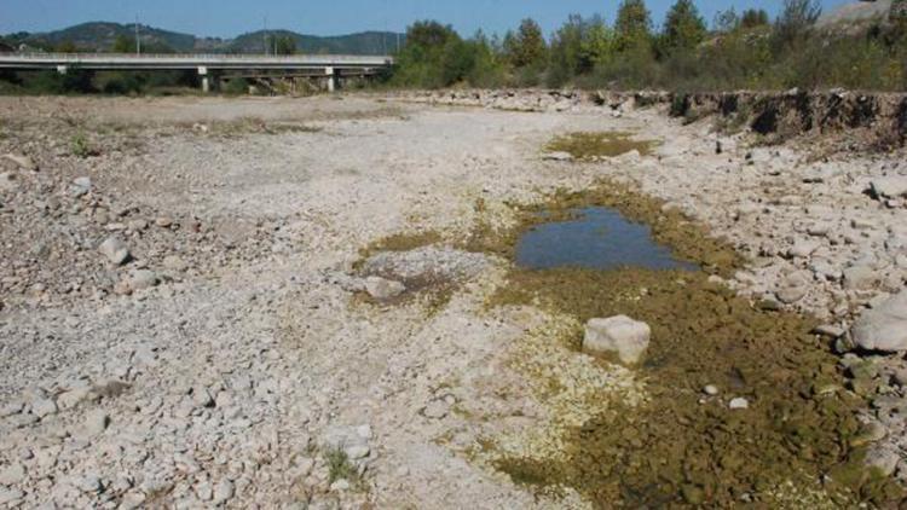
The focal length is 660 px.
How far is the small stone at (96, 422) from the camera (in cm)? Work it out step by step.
Edges: (85, 422), (109, 422)
Actual size ≈ 24.8 cm
Size in pixels = 109 − 85 = 24 px
Depth = focal length × actual size / size in pixels = 660 × 24.8 / 24 = 682.0 cm
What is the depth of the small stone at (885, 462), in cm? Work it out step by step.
Edges: (867, 452), (897, 467)
Actual size ≈ 32.1 cm
Size in pixels = √((897 − 867)² + (467 − 452)²) = 34 px
Depth = focal length × actual size / size in pixels = 660 × 32.1 / 34 = 623.1 cm
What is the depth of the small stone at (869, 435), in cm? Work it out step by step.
Edges: (850, 443), (886, 432)
Actual size ≈ 38.3 cm
Size in pixels = √((886 − 850)² + (443 − 432)²) = 38 px
Depth = focal length × actual size / size in pixels = 660 × 38.3 / 38 = 665.2 cm
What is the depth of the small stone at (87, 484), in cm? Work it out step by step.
Edges: (75, 485), (102, 482)
Actual size ≈ 24.1 cm
Size in pixels = √((102 − 75)² + (485 − 482)²) = 27 px
Depth = focal length × actual size / size in pixels = 660 × 24.1 / 27 = 589.1 cm
